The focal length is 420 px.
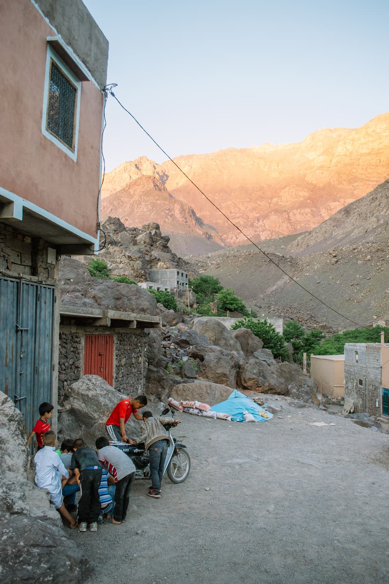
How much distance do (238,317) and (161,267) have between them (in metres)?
11.9

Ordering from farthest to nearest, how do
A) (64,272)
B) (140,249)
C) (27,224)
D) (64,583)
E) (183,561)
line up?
1. (140,249)
2. (64,272)
3. (27,224)
4. (183,561)
5. (64,583)

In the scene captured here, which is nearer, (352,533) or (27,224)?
(352,533)

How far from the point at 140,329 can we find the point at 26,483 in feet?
28.7

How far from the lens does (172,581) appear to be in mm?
3590

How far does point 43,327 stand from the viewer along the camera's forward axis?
6.46 m

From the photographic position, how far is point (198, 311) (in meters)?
41.2

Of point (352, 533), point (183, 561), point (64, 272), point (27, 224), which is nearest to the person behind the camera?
point (183, 561)

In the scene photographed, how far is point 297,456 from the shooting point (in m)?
8.30

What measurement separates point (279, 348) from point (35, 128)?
2563 centimetres

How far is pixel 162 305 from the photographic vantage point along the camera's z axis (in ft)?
106

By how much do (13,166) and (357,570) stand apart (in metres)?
5.59

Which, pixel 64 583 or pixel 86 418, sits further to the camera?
pixel 86 418

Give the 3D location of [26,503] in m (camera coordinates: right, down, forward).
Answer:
(-1.45, 1.82, 3.59)

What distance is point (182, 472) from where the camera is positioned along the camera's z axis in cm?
639

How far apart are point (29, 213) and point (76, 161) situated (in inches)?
61.1

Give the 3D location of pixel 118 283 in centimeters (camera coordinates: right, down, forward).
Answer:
(-364, -43, 2005)

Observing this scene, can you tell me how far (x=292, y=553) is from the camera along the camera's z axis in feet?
13.6

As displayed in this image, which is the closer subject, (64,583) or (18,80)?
(64,583)

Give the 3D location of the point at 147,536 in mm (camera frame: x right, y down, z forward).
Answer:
(-490, 2571, 4395)

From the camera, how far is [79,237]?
6.43 m

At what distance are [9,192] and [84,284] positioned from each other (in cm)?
1441

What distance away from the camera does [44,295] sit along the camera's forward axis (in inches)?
258
